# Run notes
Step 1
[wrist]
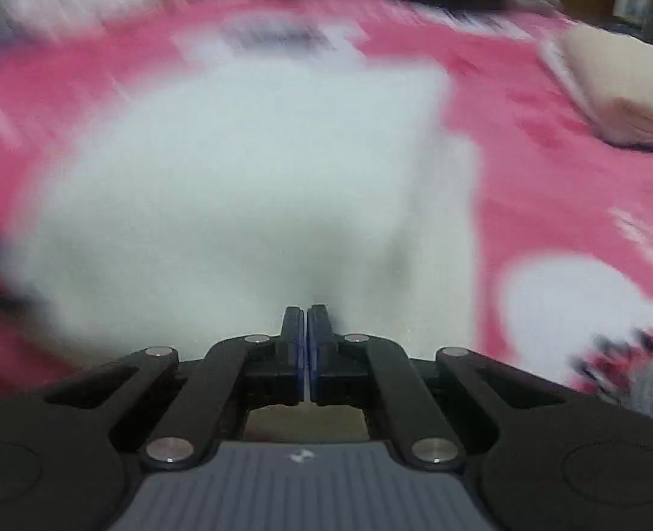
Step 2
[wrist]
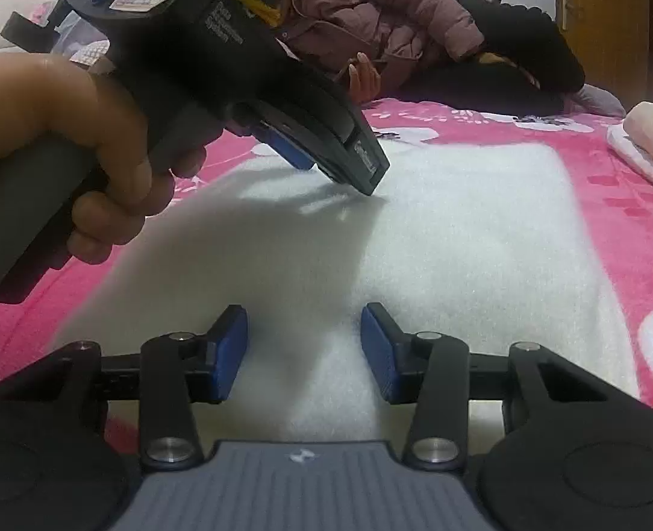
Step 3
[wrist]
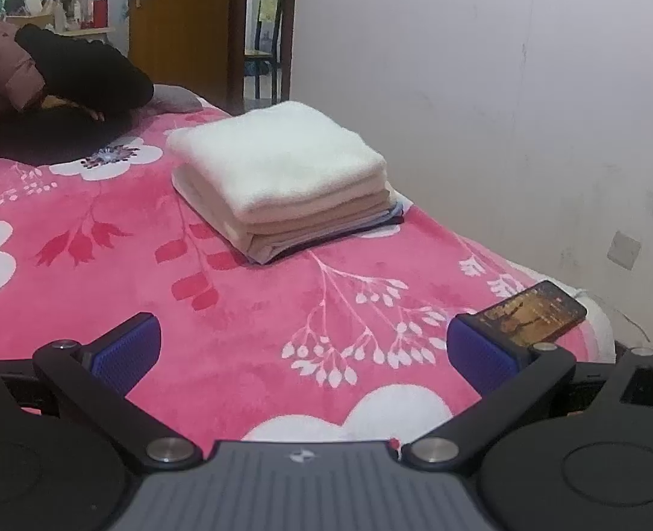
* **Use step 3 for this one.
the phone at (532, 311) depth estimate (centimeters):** 47
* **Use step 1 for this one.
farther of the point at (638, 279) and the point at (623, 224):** point at (623, 224)
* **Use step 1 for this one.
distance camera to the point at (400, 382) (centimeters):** 8
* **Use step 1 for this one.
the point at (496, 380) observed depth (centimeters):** 8
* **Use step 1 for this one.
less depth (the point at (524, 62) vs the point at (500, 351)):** point at (500, 351)
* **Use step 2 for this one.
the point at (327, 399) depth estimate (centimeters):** 12
